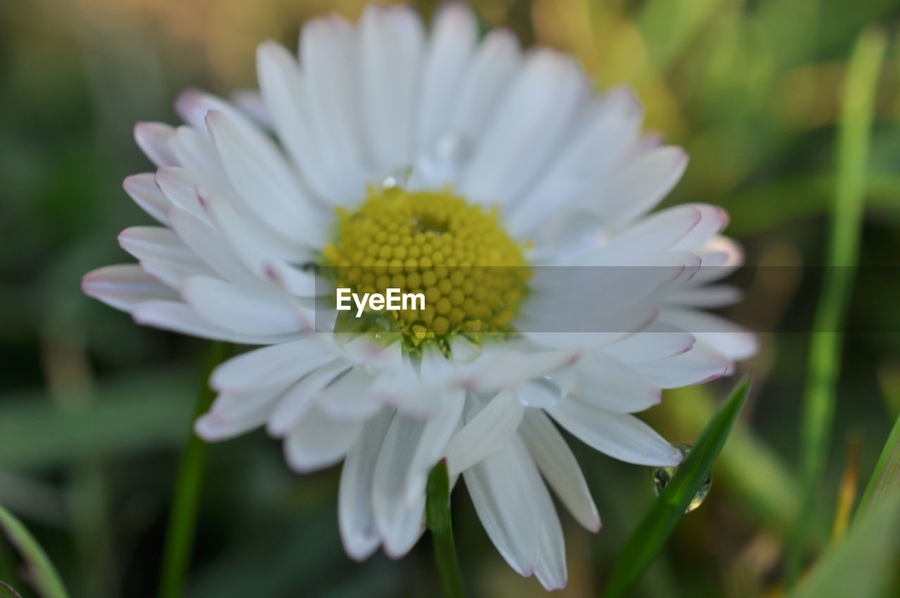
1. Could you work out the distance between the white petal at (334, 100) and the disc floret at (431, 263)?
9 mm
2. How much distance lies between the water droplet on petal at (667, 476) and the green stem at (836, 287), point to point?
14 mm
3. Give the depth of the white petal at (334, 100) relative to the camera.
36 mm
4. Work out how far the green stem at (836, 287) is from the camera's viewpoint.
36 mm
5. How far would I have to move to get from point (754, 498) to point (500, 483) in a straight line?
14 mm
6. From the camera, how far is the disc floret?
33 mm
